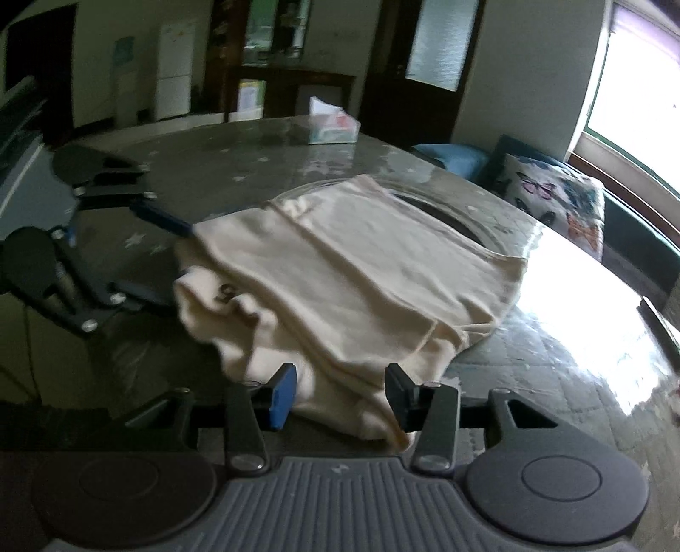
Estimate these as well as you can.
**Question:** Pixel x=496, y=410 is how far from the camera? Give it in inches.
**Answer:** 2.9 inches

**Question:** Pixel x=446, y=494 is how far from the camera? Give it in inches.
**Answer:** 1.8 inches

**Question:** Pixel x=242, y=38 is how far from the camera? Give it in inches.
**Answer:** 124.5 inches

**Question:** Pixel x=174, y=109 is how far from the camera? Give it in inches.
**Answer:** 130.9 inches

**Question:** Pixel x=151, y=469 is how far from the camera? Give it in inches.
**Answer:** 1.9 inches

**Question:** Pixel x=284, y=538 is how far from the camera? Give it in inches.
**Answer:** 1.5 inches

